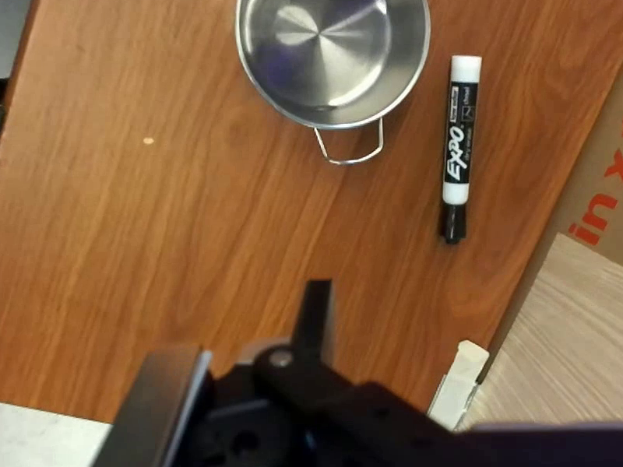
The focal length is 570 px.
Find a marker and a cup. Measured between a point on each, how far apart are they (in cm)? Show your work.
Marker: at (459, 145), depth ~ 35.3 cm
Cup: at (403, 44), depth ~ 32.2 cm
Difference in the image plane ~ 6.3 cm
Depth difference = 35.3 - 32.2 = 3.1 cm
Total distance = sqrt(difference in the image plane**2 + depth difference**2) = sqrt(6.3**2 + 3.1**2) = 7.0 cm
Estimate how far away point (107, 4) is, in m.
0.305
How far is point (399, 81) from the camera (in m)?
0.309
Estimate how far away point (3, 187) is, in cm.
32.0
